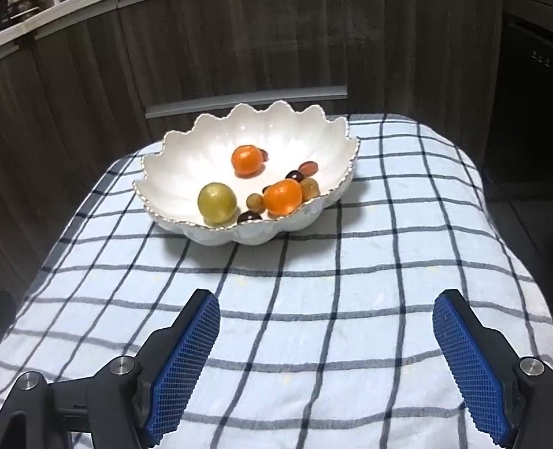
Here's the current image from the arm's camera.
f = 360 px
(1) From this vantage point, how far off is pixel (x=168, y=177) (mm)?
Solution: 479 mm
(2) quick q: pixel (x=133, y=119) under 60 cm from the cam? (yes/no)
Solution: No
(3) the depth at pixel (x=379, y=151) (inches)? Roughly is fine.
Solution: 20 in
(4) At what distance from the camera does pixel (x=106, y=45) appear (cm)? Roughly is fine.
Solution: 84 cm
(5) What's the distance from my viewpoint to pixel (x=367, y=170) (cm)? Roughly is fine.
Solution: 47 cm
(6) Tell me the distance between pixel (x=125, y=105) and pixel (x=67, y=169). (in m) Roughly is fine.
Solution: 0.37 m
